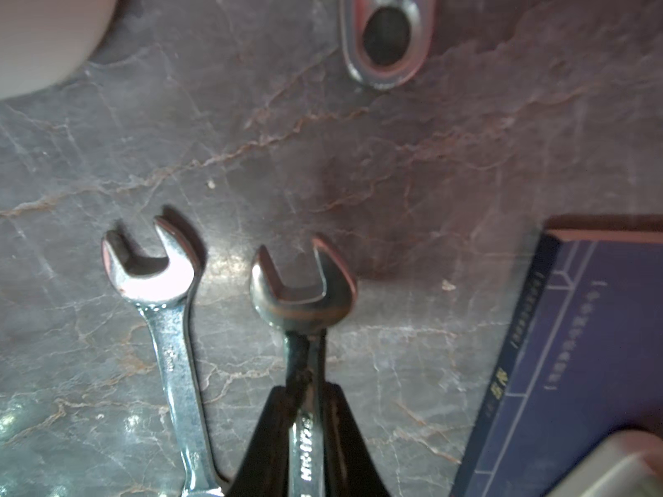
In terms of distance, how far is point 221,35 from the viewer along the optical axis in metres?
0.075

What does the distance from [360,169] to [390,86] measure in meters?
0.024

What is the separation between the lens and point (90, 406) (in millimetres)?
124

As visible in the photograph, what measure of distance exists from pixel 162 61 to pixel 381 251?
0.295ft

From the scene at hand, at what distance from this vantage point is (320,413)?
0.276 feet

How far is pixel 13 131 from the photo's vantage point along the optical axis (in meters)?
0.077

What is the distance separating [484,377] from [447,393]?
0.057ft

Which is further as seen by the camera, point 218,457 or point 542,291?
point 218,457

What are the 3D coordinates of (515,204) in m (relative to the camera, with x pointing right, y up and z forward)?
(0.064, 0.014, 0.105)

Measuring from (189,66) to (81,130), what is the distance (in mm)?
40

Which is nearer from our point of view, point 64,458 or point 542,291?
point 542,291

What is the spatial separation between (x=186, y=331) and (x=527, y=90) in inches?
5.64

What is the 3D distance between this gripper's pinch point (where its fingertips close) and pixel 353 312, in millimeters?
37

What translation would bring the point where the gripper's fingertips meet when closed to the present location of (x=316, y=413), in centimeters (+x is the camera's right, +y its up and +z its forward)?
(0.4, 0.3, -1.0)

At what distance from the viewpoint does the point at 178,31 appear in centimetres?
7.3

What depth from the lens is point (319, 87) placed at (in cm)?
8.3

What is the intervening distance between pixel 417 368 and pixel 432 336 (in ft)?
0.057

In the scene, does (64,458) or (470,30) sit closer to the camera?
(470,30)

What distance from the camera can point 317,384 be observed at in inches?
3.43

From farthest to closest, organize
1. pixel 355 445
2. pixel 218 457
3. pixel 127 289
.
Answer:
pixel 218 457 → pixel 127 289 → pixel 355 445

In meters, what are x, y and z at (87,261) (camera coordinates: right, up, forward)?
(-0.093, -0.005, 0.097)

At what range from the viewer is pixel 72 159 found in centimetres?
8.2

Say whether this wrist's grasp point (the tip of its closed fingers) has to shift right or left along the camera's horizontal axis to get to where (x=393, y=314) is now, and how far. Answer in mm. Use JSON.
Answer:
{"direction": "right", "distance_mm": 34}

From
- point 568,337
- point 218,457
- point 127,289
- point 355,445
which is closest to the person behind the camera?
point 355,445

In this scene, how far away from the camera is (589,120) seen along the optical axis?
9.6cm

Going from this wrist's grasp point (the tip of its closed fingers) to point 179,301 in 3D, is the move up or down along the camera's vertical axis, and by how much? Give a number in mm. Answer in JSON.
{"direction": "up", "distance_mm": 30}

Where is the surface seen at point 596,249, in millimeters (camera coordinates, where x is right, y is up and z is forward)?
(90, 0, 105)
